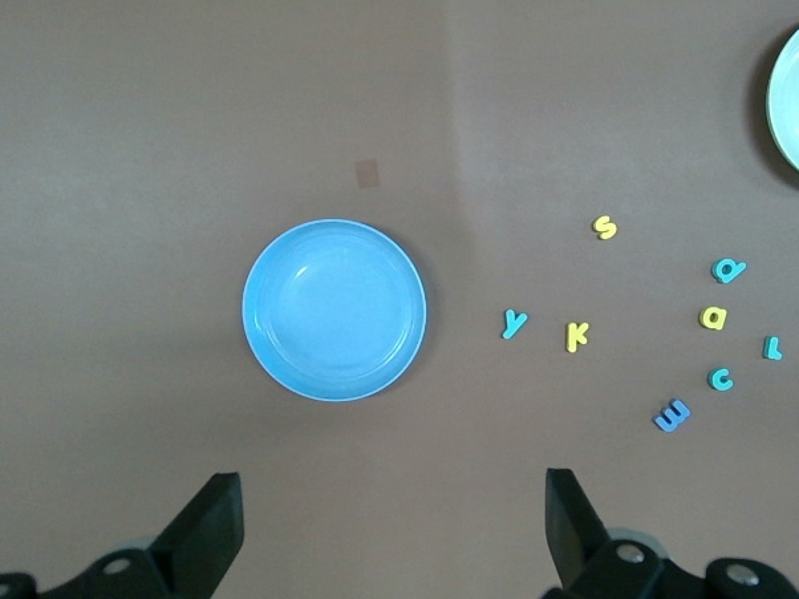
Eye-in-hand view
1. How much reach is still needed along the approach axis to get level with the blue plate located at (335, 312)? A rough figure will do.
Approximately 16 in.
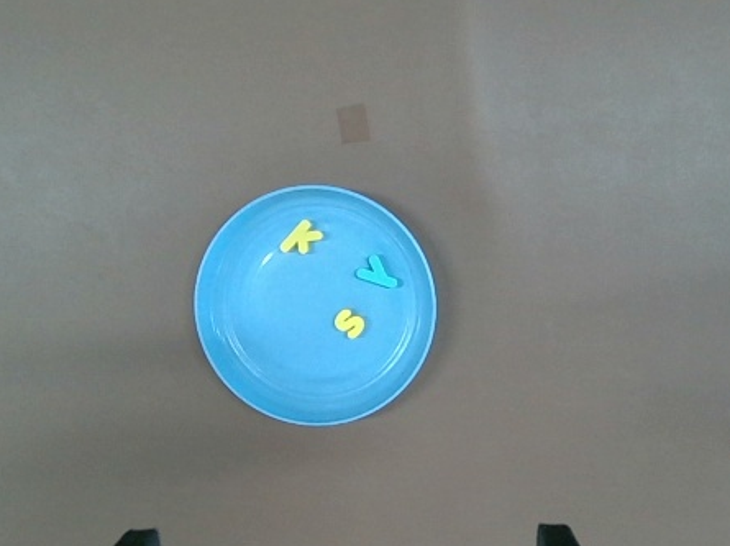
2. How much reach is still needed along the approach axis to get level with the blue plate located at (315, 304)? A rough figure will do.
Approximately 15 in.
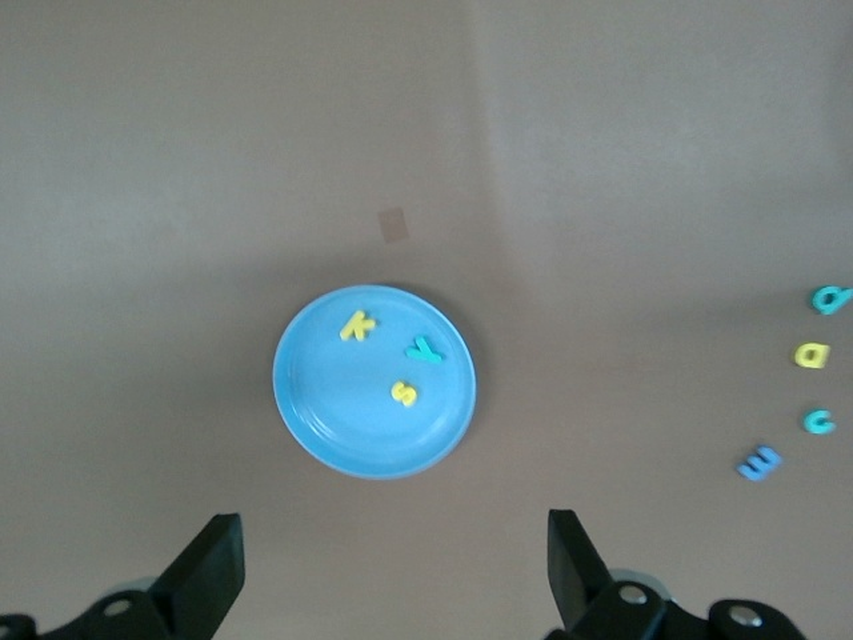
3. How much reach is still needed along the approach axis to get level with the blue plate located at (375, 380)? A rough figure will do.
Approximately 14 in.
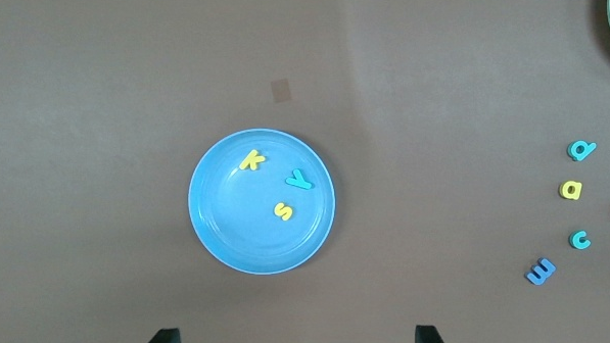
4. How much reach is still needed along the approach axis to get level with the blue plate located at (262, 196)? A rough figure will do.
Approximately 15 in.
